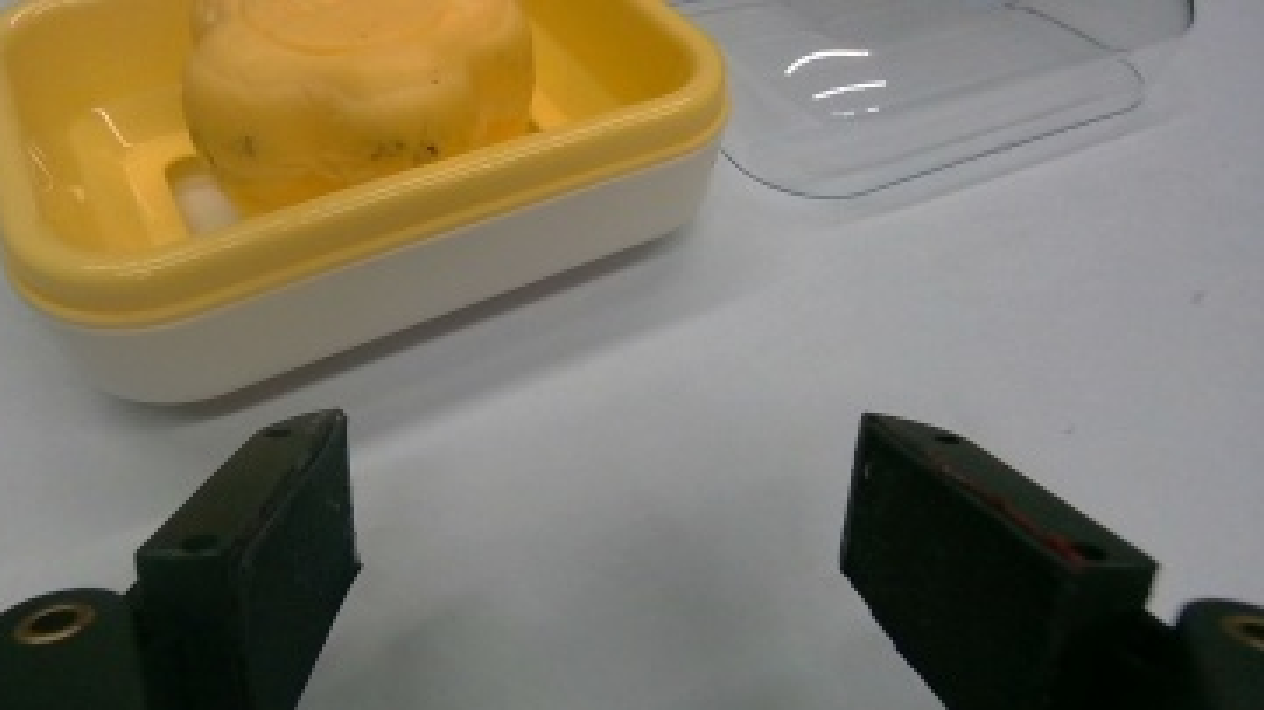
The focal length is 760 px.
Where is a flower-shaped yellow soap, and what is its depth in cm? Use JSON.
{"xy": [341, 89], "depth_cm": 12.1}
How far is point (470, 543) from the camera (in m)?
0.123
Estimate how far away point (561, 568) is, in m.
0.121
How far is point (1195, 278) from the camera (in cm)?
16.4
